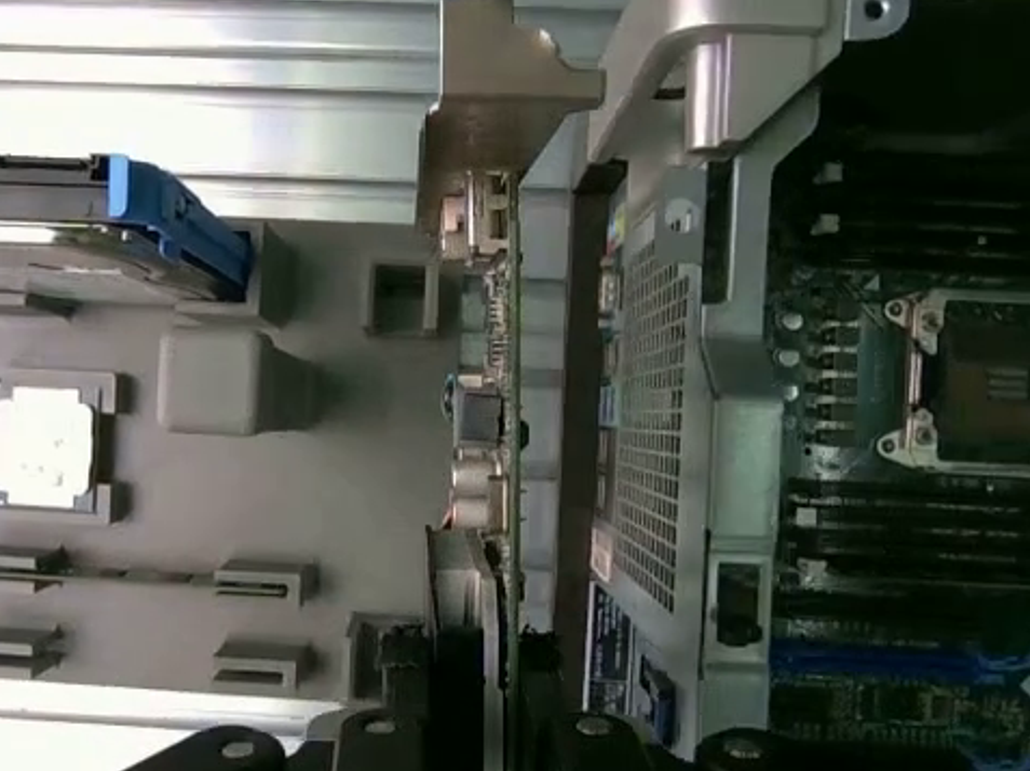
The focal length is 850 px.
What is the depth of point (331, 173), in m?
0.374
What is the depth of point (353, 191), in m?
0.374
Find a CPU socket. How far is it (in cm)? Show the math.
Position in the image: (1009, 370)
Opposite edges: (994, 473), (1002, 292)
Size in pixels = √((1002 − 994)² + (473 − 292)²) = 181 px
Real size ≈ 7.4 cm
Depth = focal length × real size ÷ size in pixels = 850 × 7.4 ÷ 181 = 34.8 cm
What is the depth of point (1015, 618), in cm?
34.4
